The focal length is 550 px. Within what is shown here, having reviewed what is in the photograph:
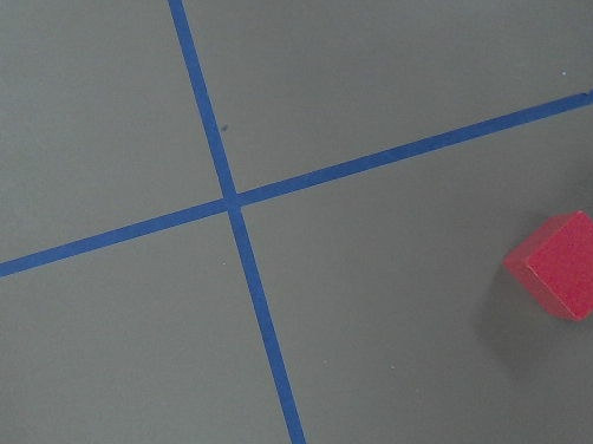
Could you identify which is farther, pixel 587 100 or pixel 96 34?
pixel 96 34

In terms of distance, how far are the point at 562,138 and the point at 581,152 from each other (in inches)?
0.66

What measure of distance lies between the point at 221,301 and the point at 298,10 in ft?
0.738

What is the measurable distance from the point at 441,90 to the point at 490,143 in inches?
2.09

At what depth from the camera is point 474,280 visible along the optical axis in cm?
39.1

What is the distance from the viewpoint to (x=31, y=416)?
1.327 feet

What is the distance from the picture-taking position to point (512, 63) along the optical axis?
1.318 ft

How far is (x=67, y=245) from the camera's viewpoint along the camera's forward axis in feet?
1.355

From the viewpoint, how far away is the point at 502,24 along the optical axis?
404 millimetres

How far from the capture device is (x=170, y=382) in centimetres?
40.0

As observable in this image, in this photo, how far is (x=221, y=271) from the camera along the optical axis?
1.324 ft

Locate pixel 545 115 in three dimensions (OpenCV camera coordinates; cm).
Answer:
(18.0, -7.7, 39.7)

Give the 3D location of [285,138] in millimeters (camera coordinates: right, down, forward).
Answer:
(-8, -62, 408)

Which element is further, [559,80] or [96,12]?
[96,12]

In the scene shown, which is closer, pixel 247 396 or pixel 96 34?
pixel 247 396

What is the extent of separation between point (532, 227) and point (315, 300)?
0.537 feet

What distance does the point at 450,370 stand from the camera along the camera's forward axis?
38.7cm

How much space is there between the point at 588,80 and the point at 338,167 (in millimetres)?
191

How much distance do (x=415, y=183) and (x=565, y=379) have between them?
174 millimetres

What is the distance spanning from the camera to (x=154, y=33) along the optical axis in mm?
421

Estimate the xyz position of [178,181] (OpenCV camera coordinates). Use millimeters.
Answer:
(-88, -30, 411)
